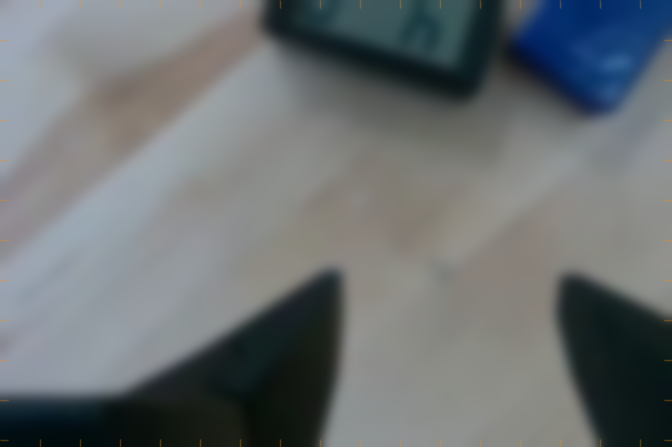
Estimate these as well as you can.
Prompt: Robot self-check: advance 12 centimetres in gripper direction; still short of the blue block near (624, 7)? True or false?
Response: False.

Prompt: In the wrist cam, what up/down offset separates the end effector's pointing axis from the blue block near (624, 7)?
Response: Up: 6.2 centimetres.

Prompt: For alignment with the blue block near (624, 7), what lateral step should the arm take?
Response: Right: 4.8 centimetres.

